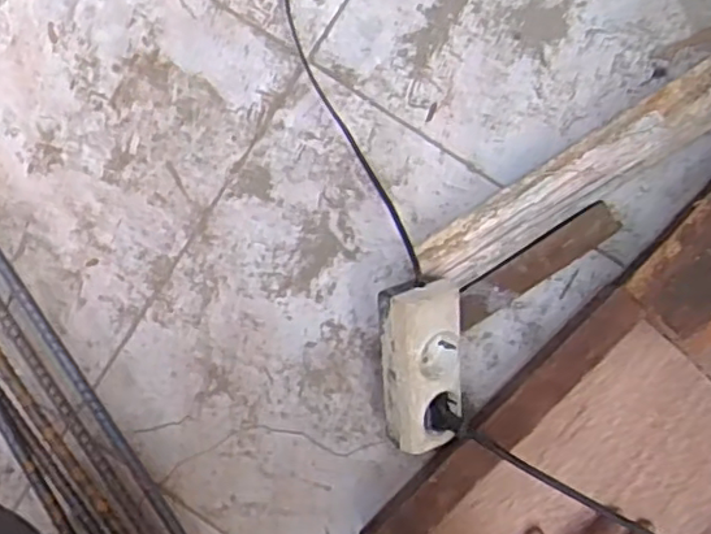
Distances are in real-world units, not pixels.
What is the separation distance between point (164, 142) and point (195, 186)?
50 millimetres

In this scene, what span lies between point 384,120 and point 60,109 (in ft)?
0.984

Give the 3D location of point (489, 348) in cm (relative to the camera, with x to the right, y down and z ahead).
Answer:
(12.0, 7.3, 65.8)

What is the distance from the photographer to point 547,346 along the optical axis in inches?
25.00

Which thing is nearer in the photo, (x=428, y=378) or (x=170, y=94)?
(x=428, y=378)

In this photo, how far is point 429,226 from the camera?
0.651 m

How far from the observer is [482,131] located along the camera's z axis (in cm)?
65.4

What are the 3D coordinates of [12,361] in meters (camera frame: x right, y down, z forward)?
(-0.297, 0.082, 0.647)

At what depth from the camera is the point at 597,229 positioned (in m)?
0.608

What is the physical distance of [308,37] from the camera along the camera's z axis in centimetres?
66.0

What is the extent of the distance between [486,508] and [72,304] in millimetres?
417

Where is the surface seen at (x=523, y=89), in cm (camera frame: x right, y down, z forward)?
(15.1, -16.0, 64.8)

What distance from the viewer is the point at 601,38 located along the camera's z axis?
0.642 meters

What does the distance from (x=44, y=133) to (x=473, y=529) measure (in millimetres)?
528

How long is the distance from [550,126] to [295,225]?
0.809ft

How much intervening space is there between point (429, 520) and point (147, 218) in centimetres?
36.4

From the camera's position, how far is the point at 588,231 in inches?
24.01

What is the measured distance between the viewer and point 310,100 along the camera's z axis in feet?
2.165

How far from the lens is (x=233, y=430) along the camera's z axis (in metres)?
0.678

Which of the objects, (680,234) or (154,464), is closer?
(680,234)
